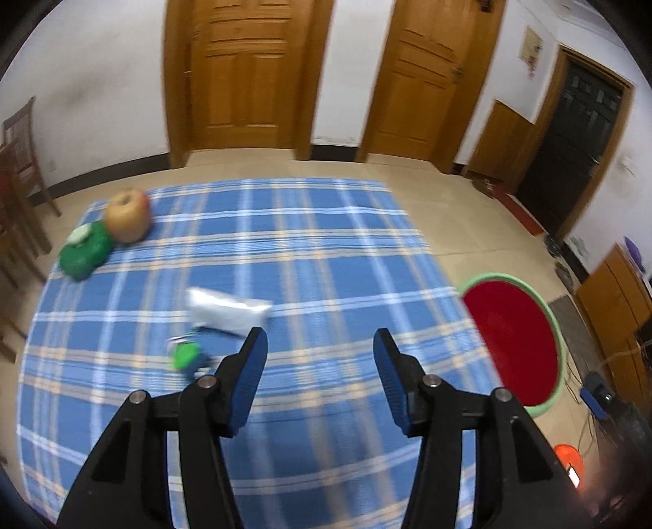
Given the small green-and-blue scrap at pixel column 188, row 356 and the apple at pixel column 126, row 216, return the one closer to the camera. The small green-and-blue scrap
Depth to the white crumpled wrapper at pixel column 226, row 311, please. 188 mm
Can you tell if the worktop at pixel column 326, row 252 is closer to the camera than the spot at column 348, row 342? (yes/no) No
Estimate depth: the spot at column 516, row 160. 1933 mm
Has the spot at column 261, row 72 got more than 600 mm of space between it and the camera? (yes/no) Yes
Of the two, the spot at column 248, row 258 and the spot at column 299, row 453, which is closest to the camera? The spot at column 299, row 453
Work out how far the spot at column 247, row 320 is from the camera's viewpoint. 192 mm
